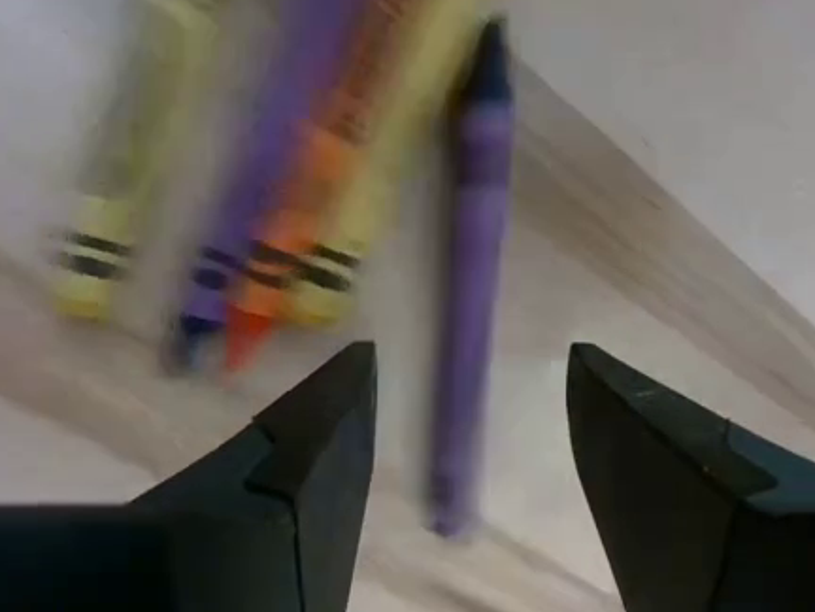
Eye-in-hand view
1. To grab the orange crayon at pixel (336, 135) from the side while staying clear of the purple crayon at pixel (482, 135), approach from its left or right side, camera's view?
a) right
b) left
b
2. Starting above the yellow crayon at pixel (180, 2), does the gripper need to move left in the image to reach the orange crayon at pixel (336, 135)?
a) yes
b) no
b
3. Told to pick the object farther right in the photo, which should the robot choose: the purple crayon at pixel (482, 135) or the yellow crayon at pixel (180, 2)?
a) the yellow crayon
b) the purple crayon
b
